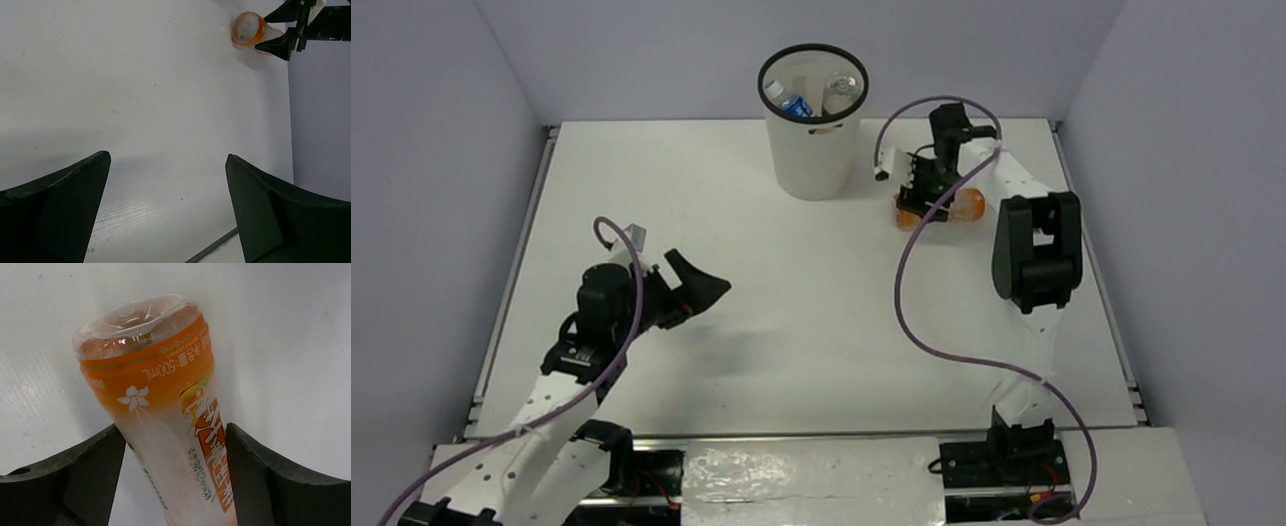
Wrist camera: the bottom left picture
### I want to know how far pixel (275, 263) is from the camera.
0.145 metres

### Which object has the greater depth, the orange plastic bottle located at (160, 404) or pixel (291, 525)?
the orange plastic bottle located at (160, 404)

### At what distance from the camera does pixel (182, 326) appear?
0.096 metres

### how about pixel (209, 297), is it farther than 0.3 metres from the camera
no

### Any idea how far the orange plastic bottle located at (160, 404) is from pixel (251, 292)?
0.098 metres

